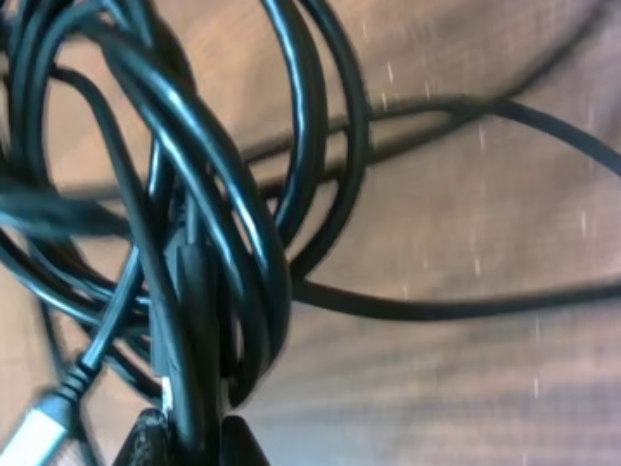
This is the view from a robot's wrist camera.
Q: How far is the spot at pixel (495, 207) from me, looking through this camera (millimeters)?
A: I'd estimate 195 mm.
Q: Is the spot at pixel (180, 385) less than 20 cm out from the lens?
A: yes
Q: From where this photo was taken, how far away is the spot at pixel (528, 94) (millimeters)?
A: Around 185 mm.
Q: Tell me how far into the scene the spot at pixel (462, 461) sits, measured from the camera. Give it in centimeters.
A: Approximately 21.0 cm.
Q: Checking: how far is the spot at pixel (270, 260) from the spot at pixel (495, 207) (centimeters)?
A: It's about 12.3 cm.
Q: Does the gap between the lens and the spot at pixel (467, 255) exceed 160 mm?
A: yes
